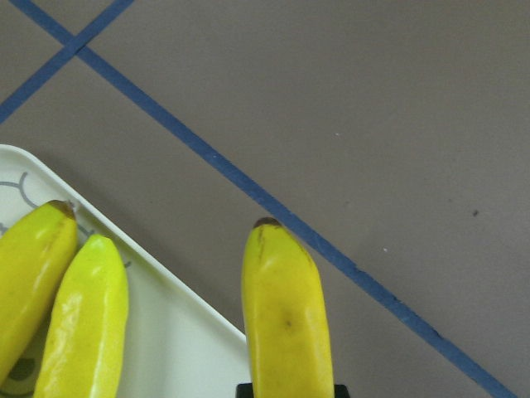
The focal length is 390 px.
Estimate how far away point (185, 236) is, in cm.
24.0
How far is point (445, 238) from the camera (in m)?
0.255
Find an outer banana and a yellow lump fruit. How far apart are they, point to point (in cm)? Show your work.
Outer banana: pixel (284, 310), depth ≈ 15.0 cm
Yellow lump fruit: pixel (84, 350), depth ≈ 18.8 cm
Offset across the image ≈ 10.1 cm
Depth offset = 18.8 - 15.0 = 3.8 cm
Total distance = √(offset across the image² + depth offset²) = √(10.1² + 3.8²) = 10.8 cm
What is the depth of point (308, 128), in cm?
26.2
